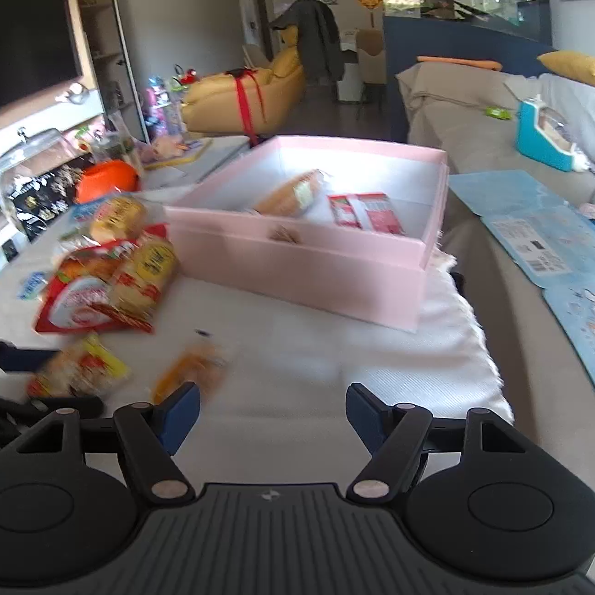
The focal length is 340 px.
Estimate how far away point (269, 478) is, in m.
0.15
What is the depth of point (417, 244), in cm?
17.2
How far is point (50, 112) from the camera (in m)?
1.63
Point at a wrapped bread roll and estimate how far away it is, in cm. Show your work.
Pixel: (293, 194)
Edges: (282, 184), (303, 214)
Apparent size = sqrt((303 - 282)^2 + (214 - 184)^2) = 37 px
True size: about 3.8 cm
Distance = focal length * true size / apparent size = 340 * 3.8 / 37 = 34.9 cm
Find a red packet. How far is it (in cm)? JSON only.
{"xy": [366, 212], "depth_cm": 31.7}
